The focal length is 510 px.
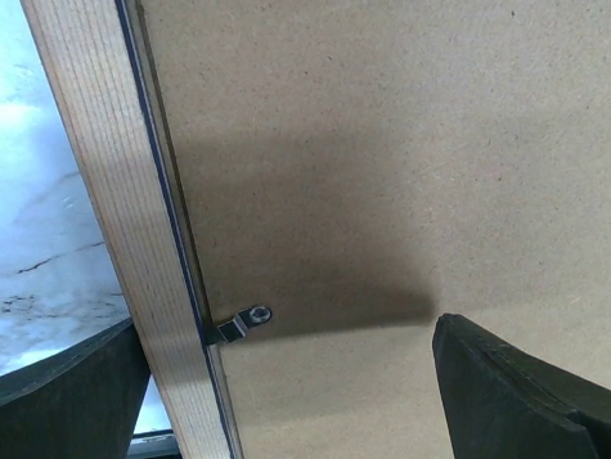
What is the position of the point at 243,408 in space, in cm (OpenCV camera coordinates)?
(-2.1, 6.0, 16.5)

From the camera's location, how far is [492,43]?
0.115 meters

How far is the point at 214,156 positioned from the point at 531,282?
10.5 centimetres

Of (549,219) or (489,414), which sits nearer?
(489,414)

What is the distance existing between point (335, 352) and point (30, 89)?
10.9 cm

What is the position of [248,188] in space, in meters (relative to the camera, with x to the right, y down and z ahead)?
(-0.014, -0.010, 0.124)

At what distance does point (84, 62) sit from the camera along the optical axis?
9.4cm

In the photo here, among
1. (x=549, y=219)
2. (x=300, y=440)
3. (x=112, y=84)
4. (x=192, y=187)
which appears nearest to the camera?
(x=112, y=84)

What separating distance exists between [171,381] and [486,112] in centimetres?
11.0

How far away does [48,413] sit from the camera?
8.8cm

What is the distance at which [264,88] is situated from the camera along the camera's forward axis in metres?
0.112

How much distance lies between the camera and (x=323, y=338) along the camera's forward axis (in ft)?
0.507

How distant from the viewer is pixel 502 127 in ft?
0.415

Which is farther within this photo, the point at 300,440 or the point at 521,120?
the point at 300,440

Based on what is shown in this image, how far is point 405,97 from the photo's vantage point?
0.118 m

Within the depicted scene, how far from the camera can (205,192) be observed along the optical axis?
0.123 meters

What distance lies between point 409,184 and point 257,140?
0.041 m

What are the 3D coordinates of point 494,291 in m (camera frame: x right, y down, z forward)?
(0.059, 0.019, 0.155)

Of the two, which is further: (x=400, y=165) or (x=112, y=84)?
(x=400, y=165)

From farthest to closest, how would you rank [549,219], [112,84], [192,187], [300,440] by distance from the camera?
[300,440]
[549,219]
[192,187]
[112,84]

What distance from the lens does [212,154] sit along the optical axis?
11.8cm

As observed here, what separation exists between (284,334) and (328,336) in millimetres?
14
